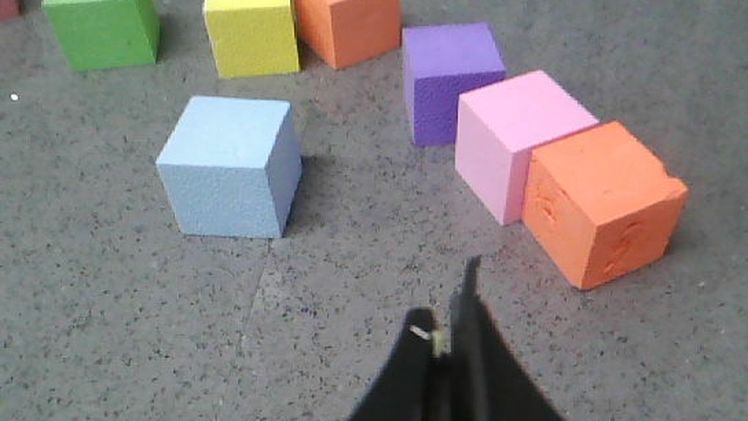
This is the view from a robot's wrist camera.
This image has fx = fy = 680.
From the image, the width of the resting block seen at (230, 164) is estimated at 3.5 in.
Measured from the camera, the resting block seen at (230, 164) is 14.4 in away.
